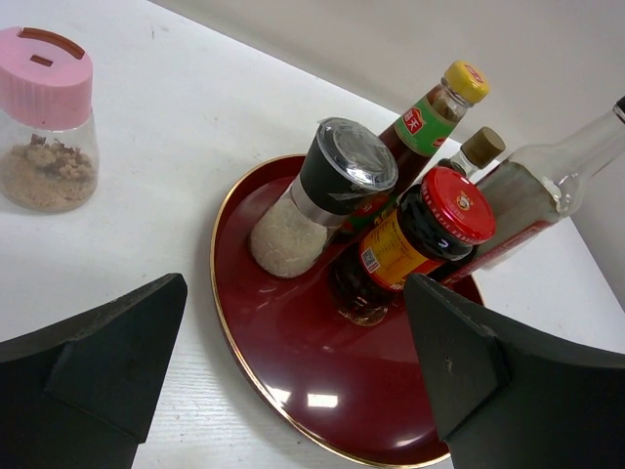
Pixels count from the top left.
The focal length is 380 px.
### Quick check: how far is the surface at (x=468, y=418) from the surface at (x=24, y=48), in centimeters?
26.3cm

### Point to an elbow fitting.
I can't find the elbow fitting in this picture.

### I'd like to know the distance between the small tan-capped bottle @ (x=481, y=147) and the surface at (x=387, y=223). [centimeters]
11.1cm

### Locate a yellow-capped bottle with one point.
(x=467, y=80)

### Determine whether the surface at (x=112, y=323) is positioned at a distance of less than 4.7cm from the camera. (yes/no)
no

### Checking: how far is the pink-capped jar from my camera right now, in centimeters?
19.7cm

